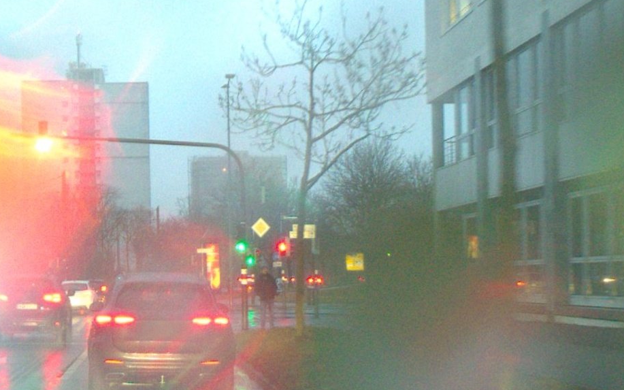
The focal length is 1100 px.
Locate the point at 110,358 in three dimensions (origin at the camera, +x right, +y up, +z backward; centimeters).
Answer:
(-237, -183, -1271)

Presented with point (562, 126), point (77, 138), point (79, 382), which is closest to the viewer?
point (79, 382)

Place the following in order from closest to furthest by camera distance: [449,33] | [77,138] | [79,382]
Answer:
[79,382] → [77,138] → [449,33]

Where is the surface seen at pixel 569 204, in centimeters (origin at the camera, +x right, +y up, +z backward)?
(604, -24, -2660)

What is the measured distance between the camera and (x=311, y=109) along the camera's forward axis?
2270 centimetres

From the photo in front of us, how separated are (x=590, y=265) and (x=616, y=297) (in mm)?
1430

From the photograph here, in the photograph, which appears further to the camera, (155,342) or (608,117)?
(608,117)

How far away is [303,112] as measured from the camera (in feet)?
73.7

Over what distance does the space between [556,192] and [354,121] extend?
5.47 meters

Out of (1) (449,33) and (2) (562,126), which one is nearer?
(2) (562,126)

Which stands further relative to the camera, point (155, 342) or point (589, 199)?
point (589, 199)

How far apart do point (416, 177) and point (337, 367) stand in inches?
2230

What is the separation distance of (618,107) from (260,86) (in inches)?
291

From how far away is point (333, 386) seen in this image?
13.8 m

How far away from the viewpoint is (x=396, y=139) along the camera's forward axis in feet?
79.1

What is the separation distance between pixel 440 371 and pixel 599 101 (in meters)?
12.2

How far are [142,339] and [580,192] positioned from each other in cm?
1570

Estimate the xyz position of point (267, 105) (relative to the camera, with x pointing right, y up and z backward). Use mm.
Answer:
(-927, 1769, -23039)

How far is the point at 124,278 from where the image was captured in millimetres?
12918

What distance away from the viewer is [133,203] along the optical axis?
12.9 m

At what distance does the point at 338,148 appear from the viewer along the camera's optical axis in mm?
23741

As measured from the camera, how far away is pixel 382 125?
24.1 m

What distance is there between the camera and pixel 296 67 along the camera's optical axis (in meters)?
22.9
